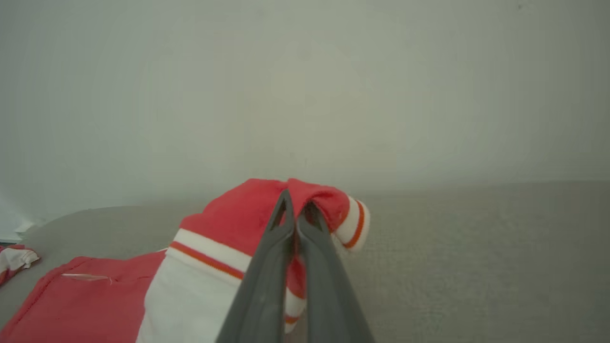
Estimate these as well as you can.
Operator: Need depth of pixel (422, 171) from the camera. In cm, please. No need to be exact.
Robot: 50 cm
Operator: how far pixel (510, 47) from pixel (422, 171)
In cm, please. No need to be exact.
Robot: 25 cm
Operator: Which is closest to the camera between pixel (532, 211) and pixel (469, 103)?
Robot: pixel (532, 211)
Operator: How far from pixel (469, 103) is pixel (495, 71)? In cm, please. No need to be exact.
Robot: 6 cm
Operator: Is it more than 20 cm from the camera to pixel (118, 244)?
Robot: yes
Operator: Is the separation between pixel (510, 47) and the camera under 20 cm?
Robot: no
